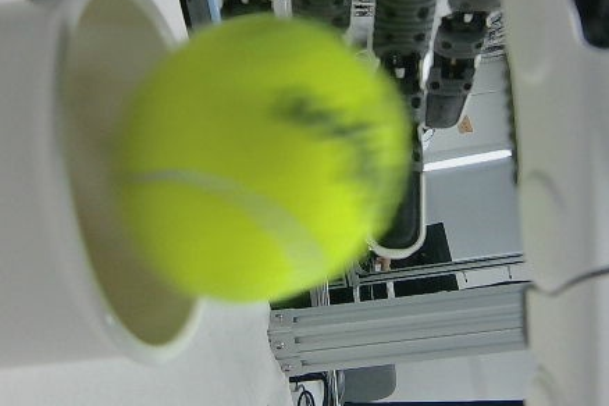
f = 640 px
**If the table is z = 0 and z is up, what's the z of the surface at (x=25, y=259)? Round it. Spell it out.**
Seven centimetres

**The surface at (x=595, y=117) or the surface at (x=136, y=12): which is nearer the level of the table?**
The surface at (x=136, y=12)

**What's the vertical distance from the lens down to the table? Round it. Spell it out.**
Fifteen centimetres

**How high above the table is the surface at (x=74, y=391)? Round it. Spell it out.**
Zero centimetres

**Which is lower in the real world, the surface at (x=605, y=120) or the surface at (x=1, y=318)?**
The surface at (x=1, y=318)

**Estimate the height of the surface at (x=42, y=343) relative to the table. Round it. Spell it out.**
Seven centimetres

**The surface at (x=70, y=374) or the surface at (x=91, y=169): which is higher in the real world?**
The surface at (x=91, y=169)

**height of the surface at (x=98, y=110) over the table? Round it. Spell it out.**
Six centimetres

